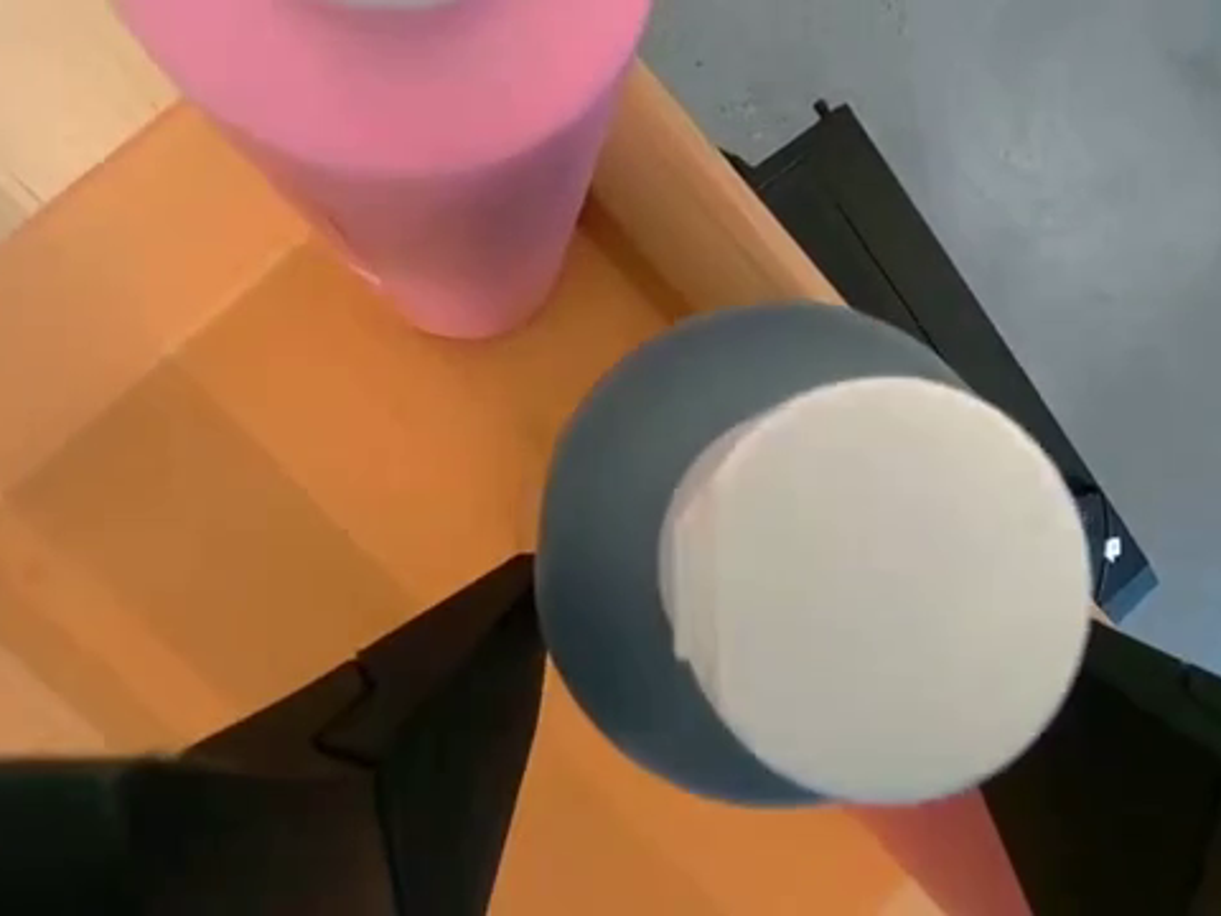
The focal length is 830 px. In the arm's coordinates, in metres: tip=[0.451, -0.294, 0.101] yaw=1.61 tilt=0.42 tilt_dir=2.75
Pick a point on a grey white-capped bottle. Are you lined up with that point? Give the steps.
Grey white-capped bottle: pixel (866, 586)
Going straight down, the gripper lands at: (749, 591)
Gap right in the picture ~ -0.007 m (as if seen from straight overhead; perspective puts the point's pixel right of the landing spot)
Gap up in the picture ~ 0.008 m
Picture right, in the arm's axes = (cos(yaw), sin(yaw)) = (cos(1.61), sin(1.61)) = (-0.039, 0.999)
Picture up, in the arm's axes = (-sin(yaw), cos(yaw)) = (-0.999, -0.039)
Move = gap right * picture right + gap up * picture up = -0.007 * (-0.039, 0.999) + 0.008 * (-0.999, -0.039) = (-0.008, -0.007) m
New position = tip + move = (0.451, -0.294) + (-0.008, -0.007) = (0.443, -0.301) m
Distance to move = sqrt((-0.008)**2 + (-0.007)**2) = 0.011 m
Lined up (within 0.02 m)? 0.011 < 0.02, so yes
